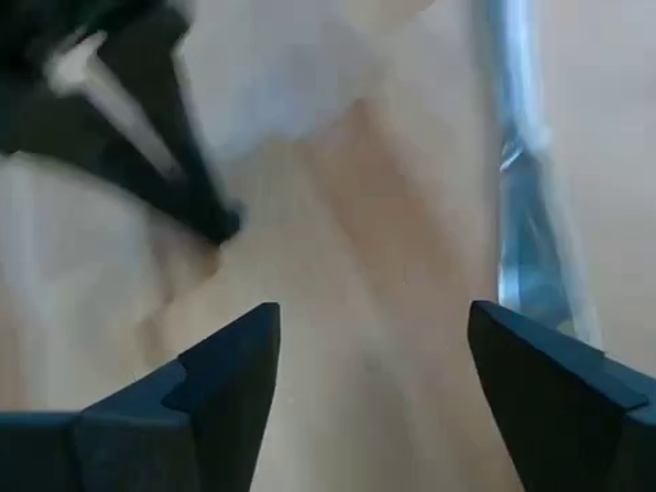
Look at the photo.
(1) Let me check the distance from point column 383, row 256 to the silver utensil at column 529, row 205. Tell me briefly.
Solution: Straight line: 4.8 cm.
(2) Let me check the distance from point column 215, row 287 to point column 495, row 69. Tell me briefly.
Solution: Straight line: 12.8 cm.
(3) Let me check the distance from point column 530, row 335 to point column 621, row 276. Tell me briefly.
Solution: Straight line: 5.5 cm.
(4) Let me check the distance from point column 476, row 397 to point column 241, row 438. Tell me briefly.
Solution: Straight line: 7.4 cm.
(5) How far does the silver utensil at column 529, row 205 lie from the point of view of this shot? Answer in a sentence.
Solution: The depth is 13.3 cm.
